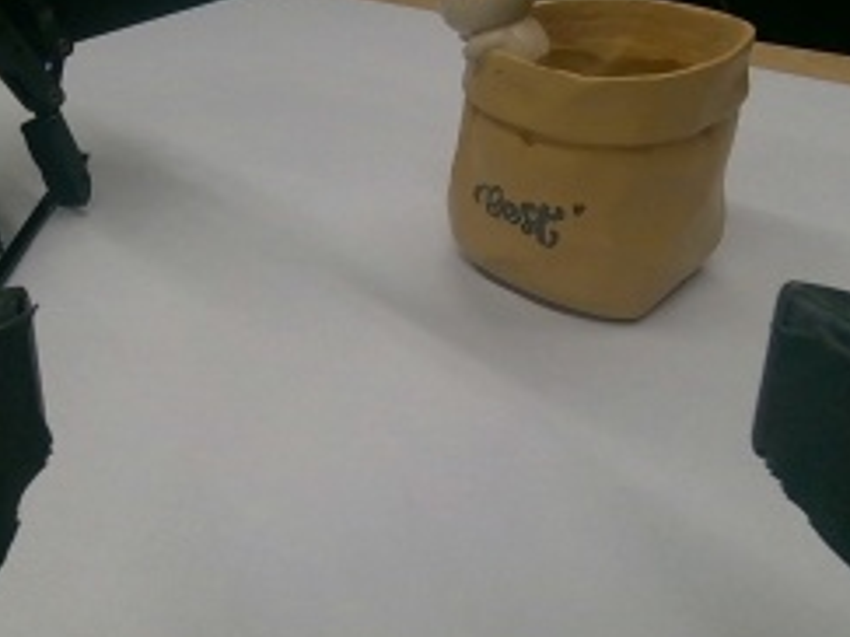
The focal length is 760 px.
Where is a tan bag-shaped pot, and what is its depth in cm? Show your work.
Location: (596, 159)
Opposite edges: (458, 134), (721, 172)
Apparent span = √((721 - 458)² + (172 - 134)²) = 266 px
Actual span ≈ 7.5 cm
Depth = focal length × actual span / apparent span = 760 × 7.5 / 266 = 21.4 cm
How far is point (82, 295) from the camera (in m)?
0.277
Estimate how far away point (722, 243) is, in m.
0.261
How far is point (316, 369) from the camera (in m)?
0.228
